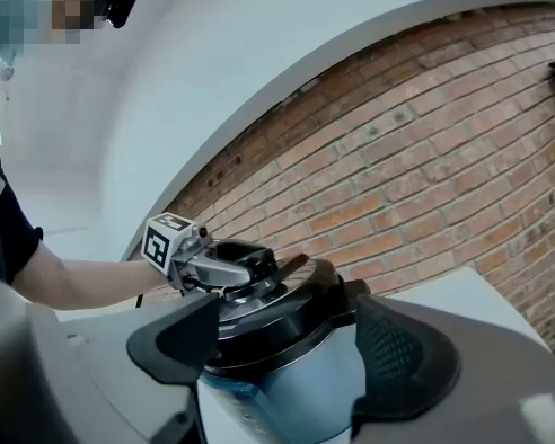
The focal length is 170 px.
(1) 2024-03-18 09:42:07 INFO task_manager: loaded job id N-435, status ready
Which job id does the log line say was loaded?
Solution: The log line says job id N-435 was loaded.
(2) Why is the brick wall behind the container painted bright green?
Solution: The brick wall isn't green; its bricks are reddish-brown and tan.
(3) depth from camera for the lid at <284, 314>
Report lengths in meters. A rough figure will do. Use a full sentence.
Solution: In camera coordinates, the lid at <284, 314> has a depth of 0.15 m.
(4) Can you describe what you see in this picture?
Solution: A blue container with a black top sits on a pale surface between my dark gripper fingers, while another gripper with a black-and-white marker reaches toward it in front of a brick wall.
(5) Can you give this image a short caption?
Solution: Two grippers at a black-topped container
